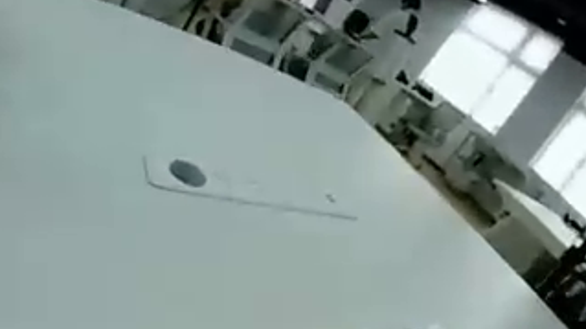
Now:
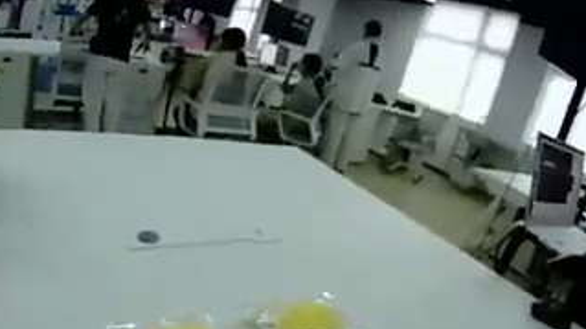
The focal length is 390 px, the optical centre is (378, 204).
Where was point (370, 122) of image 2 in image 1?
[388, 96]
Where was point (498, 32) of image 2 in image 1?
[537, 51]
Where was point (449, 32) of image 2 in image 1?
[487, 35]
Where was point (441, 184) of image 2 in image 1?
[437, 179]
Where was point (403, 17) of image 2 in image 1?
[445, 6]
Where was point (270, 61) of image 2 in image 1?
[310, 5]
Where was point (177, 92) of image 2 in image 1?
[202, 9]
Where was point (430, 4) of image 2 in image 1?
[478, 3]
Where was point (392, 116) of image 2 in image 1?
[408, 98]
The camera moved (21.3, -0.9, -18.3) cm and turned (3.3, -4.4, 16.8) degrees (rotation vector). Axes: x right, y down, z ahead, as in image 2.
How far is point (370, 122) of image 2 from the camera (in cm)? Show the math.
In image 1: (388, 96)
Lens distortion: small
Corrected for the turn = (388, 96) rotated by (-3.3, 4.4, -16.8) degrees = (389, 117)
Disparity in x = 389 - 370 = 19 px
Pixels from centre = 389 - 378 = 11 px
Depth = (focal length * move right - pixels from centre * move ahead) / disparity = (390 * 21.3 - 11 * (-18.3)) / 19 = (8307 - (-201.3)) / 19 = 8508.3 / 19 = 447.8 cm
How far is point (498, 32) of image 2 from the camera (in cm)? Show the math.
In image 1: (537, 51)
Lens distortion: too large to triangulate
Depth by eye ≈ 511.2 cm
